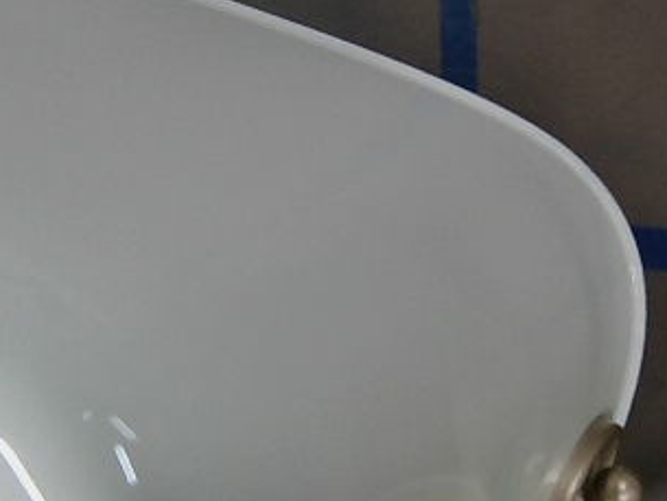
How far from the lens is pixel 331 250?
15.3 cm

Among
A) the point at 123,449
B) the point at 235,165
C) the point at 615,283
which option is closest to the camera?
the point at 123,449

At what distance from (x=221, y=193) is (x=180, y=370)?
37 millimetres

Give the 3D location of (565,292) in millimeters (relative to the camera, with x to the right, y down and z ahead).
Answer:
(42, 7, 183)

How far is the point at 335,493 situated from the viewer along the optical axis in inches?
5.26

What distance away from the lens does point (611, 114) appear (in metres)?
0.23

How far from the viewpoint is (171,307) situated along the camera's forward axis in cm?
13.3

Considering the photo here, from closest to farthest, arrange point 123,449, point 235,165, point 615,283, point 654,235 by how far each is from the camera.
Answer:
point 123,449 < point 235,165 < point 615,283 < point 654,235

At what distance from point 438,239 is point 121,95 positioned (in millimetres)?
59

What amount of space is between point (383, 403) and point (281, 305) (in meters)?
0.02

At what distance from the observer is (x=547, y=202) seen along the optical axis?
0.635ft

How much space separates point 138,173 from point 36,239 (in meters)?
0.02

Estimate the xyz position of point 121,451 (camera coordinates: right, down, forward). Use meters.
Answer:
(-0.025, 0.023, 0.117)

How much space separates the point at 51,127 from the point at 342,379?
0.196ft

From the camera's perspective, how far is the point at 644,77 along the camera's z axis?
22.6 centimetres

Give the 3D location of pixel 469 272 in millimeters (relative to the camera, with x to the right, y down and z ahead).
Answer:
(22, 4, 167)

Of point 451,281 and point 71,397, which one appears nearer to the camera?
point 71,397

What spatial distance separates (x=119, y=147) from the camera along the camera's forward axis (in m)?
0.16

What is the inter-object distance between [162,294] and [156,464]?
2.4 cm

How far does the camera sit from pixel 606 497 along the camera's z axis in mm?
181

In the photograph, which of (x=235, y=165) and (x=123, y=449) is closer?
(x=123, y=449)

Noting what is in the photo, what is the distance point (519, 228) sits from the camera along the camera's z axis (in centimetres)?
18.2
